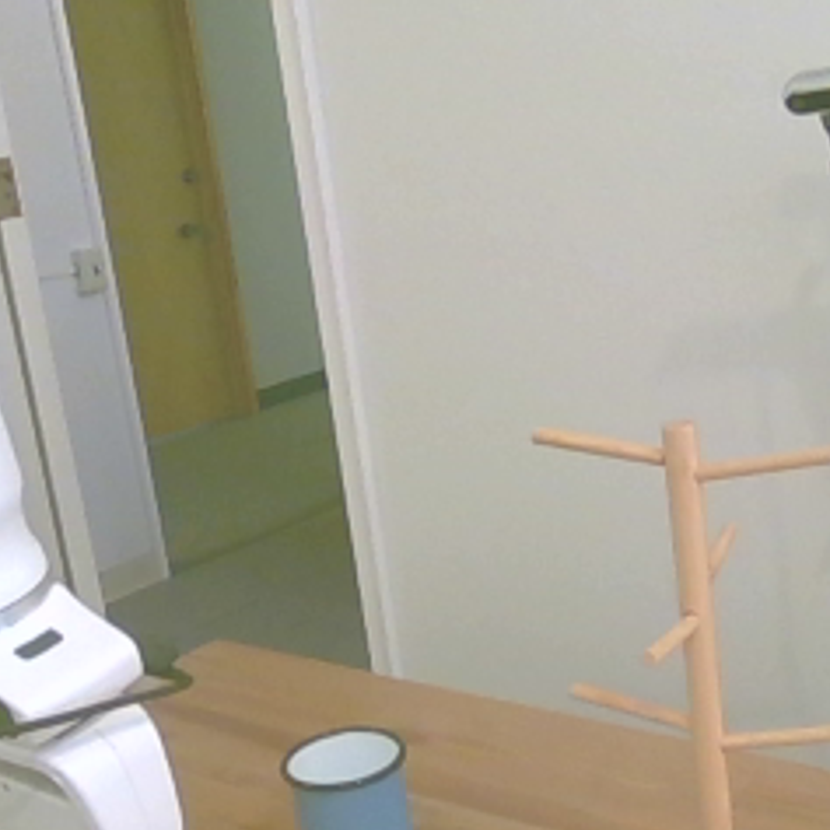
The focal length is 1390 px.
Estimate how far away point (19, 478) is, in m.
0.615
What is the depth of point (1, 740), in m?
0.603
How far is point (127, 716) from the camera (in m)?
0.608
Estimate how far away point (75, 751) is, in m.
0.587
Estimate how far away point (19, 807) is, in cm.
64.1
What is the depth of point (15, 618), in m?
0.610
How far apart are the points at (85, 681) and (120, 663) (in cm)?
1.9
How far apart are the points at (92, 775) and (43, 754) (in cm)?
2.3
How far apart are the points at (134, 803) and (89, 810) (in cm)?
2.0
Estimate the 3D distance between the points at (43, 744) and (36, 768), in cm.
4.8
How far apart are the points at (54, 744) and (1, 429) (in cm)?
13.8
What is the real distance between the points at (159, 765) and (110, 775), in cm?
2.6
